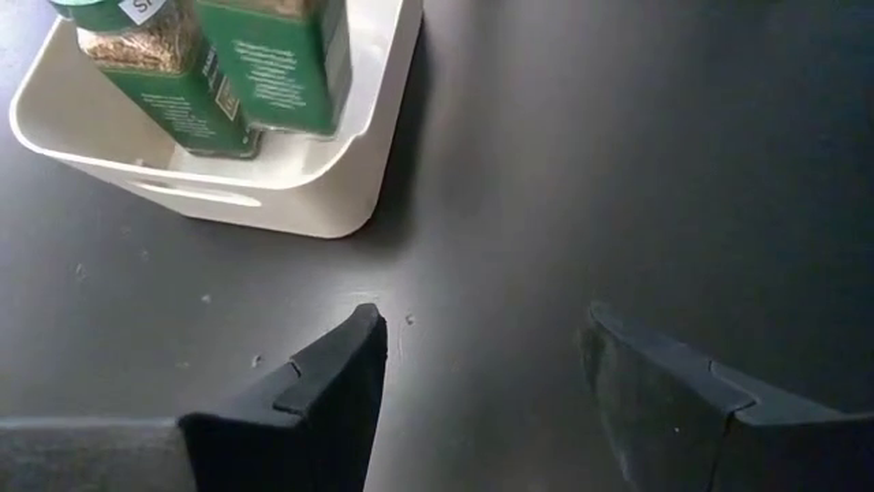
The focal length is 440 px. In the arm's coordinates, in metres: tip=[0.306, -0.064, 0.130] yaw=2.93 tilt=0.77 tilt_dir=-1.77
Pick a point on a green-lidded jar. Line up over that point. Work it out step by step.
Green-lidded jar: pixel (277, 38)
Where the gripper would land: (464, 387)
Gap right in the picture ≈ -0.069 m
Gap up in the picture ≈ 0.107 m
Picture right, in the arm's axes = (cos(yaw), sin(yaw)) = (cos(2.93), sin(2.93)) = (-0.978, 0.210)
Picture up, in the arm's axes = (-sin(yaw), cos(yaw)) = (-0.210, -0.978)
Move = gap right × picture right + gap up × picture up = -0.069 × (-0.978, 0.210) + 0.107 × (-0.210, -0.978) = (0.045, -0.119) m
Goal = tip + move = (0.306, -0.064) + (0.045, -0.119) = (0.351, -0.183) m
Length of the move = √(0.045² + (-0.119)²) = 0.127 m
Lined up already (within 0.02 m)? 0.127 ≥ 0.02, so no
